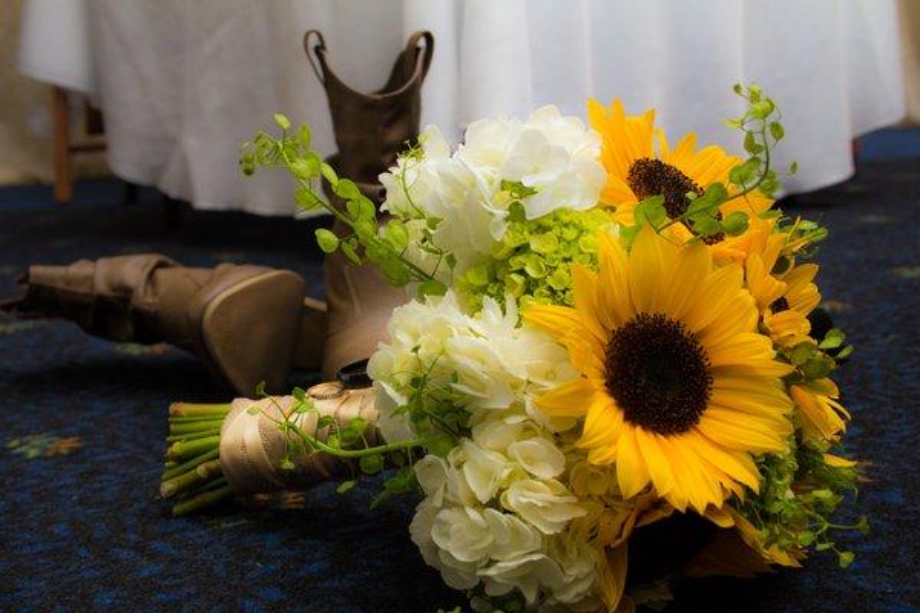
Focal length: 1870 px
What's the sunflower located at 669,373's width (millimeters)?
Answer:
Roughly 147 millimeters.
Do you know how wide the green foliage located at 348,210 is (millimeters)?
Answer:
I'd say 70 millimeters.
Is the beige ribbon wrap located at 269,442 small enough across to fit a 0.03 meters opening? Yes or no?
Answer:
no
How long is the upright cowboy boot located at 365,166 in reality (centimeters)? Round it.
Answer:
26 centimeters, roughly.
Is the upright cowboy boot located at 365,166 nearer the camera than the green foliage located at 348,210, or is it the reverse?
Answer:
The green foliage is nearer the lens.
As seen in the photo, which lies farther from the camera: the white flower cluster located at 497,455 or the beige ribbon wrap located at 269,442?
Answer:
The beige ribbon wrap is the farther one.
